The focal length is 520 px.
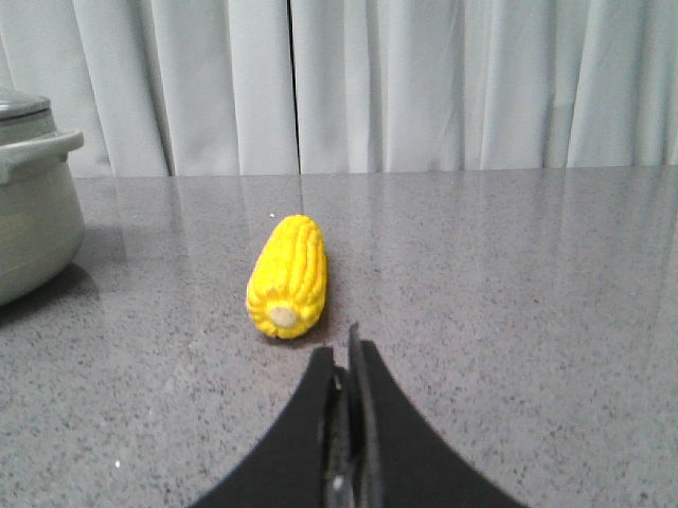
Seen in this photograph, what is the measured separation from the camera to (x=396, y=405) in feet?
0.282

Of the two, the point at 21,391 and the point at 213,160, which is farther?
the point at 213,160

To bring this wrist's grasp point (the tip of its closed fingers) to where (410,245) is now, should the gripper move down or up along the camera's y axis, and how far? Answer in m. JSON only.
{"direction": "up", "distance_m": 0.029}

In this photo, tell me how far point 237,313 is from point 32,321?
0.147m

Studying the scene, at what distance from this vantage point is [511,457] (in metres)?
0.240

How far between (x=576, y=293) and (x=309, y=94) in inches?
18.80

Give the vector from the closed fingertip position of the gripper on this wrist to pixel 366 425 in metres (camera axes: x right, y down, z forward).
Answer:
(0.002, -0.003, -0.035)

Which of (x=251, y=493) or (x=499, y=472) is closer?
(x=251, y=493)

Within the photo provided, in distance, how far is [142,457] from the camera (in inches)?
9.78

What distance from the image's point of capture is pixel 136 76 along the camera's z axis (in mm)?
737

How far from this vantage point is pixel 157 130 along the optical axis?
30.49 inches

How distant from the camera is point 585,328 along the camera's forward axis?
34.2cm

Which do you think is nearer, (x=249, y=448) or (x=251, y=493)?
(x=251, y=493)

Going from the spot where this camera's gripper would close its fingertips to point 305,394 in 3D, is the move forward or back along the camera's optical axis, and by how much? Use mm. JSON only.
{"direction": "back", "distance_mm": 26}

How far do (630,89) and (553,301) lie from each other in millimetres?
482

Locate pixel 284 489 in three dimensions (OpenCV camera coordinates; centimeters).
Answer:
(-0.6, 3.1, 6.5)

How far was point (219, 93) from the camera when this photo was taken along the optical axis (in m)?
0.754

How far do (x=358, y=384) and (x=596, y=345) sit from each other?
0.280m

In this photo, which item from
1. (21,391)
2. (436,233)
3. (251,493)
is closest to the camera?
(251,493)

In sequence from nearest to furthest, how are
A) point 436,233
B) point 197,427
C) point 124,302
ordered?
1. point 197,427
2. point 124,302
3. point 436,233

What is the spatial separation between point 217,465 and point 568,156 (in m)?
0.682

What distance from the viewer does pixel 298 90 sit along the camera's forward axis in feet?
2.418

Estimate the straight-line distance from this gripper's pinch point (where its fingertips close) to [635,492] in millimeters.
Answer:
176

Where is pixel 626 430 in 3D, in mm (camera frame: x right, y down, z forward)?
(140, 91, 254)

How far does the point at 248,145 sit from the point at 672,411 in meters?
0.630

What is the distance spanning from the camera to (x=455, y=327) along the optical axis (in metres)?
0.350

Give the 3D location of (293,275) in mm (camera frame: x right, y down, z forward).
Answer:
(-27, 22, 332)
